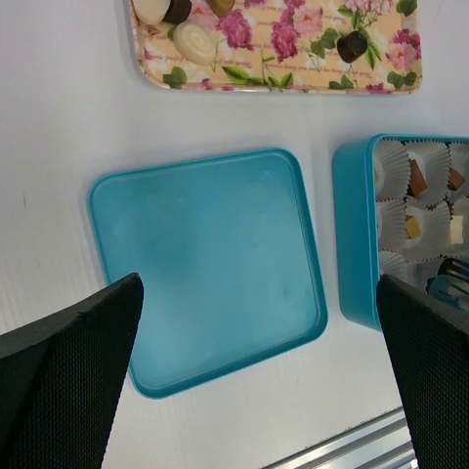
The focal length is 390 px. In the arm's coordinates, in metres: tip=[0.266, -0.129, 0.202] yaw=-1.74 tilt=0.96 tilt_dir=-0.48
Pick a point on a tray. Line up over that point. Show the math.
Tray: pixel (277, 43)
Going straight down, the gripper lands at: (171, 263)
Error right in the picture ≈ 0.092 m
Error up in the picture ≈ 0.201 m
Picture right, in the arm's axes = (cos(yaw), sin(yaw)) = (cos(-1.74), sin(-1.74)) = (-0.168, -0.986)
Picture up, in the arm's axes = (-sin(yaw), cos(yaw)) = (0.986, -0.168)
Move = error right · picture right + error up · picture up = 0.092 · (-0.168, -0.986) + 0.201 · (0.986, -0.168) = (0.183, -0.124) m
Goal = tip + move = (0.266, -0.129) + (0.183, -0.124) = (0.449, -0.253) m
Length of the move = √(0.183² + (-0.124)²) = 0.221 m
Lined up before moving (within 0.02 m)? 0.221 ≥ 0.02, so no
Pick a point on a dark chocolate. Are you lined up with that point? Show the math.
Dark chocolate: pixel (352, 46)
Going straight down, the gripper lands at: (171, 263)
Error right in the picture ≈ 0.167 m
Error up in the picture ≈ 0.207 m
Picture right, in the arm's axes = (cos(yaw), sin(yaw)) = (cos(-1.74), sin(-1.74)) = (-0.168, -0.986)
Picture up, in the arm's axes = (-sin(yaw), cos(yaw)) = (0.986, -0.168)
Move = error right · picture right + error up · picture up = 0.167 · (-0.168, -0.986) + 0.207 · (0.986, -0.168) = (0.176, -0.199) m
Goal = tip + move = (0.266, -0.129) + (0.176, -0.199) = (0.442, -0.328) m
Length of the move = √(0.176² + (-0.199)²) = 0.266 m
Lined up (within 0.02 m)? 0.266 ≥ 0.02, so no
